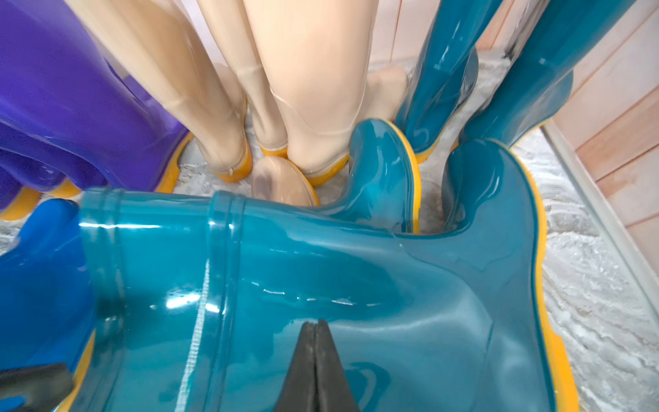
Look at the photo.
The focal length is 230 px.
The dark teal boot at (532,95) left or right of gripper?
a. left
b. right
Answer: b
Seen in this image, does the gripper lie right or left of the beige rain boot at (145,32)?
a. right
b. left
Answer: a
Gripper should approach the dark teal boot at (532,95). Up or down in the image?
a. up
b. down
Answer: a
